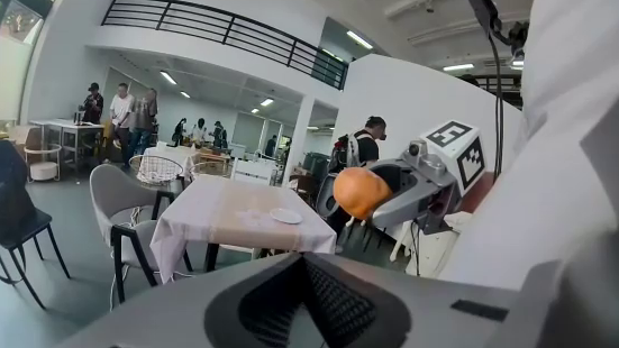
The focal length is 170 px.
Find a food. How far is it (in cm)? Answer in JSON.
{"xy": [360, 190], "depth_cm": 18.5}
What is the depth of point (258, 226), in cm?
63.1
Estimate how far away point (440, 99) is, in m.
1.975
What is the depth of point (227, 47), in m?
2.817
